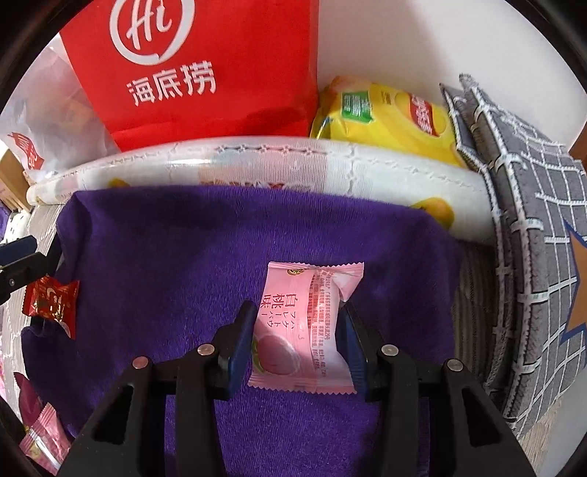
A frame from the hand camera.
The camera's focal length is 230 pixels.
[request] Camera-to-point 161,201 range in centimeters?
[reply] Around 14.3 centimeters
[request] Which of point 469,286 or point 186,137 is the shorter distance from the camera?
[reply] Point 469,286
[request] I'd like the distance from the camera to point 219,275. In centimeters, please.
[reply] Around 14.1 centimeters
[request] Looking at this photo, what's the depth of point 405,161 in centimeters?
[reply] Around 12.9 centimeters
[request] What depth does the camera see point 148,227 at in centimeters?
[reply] Around 15.3 centimeters
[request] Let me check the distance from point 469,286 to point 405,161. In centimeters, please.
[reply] Around 11.3 centimeters
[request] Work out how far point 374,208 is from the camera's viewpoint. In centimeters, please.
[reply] Around 12.9 centimeters
